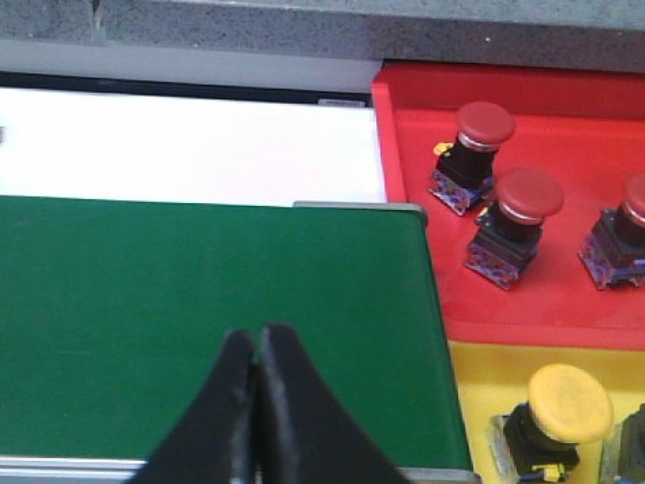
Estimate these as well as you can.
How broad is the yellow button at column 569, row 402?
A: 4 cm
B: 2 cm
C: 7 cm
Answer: A: 4 cm
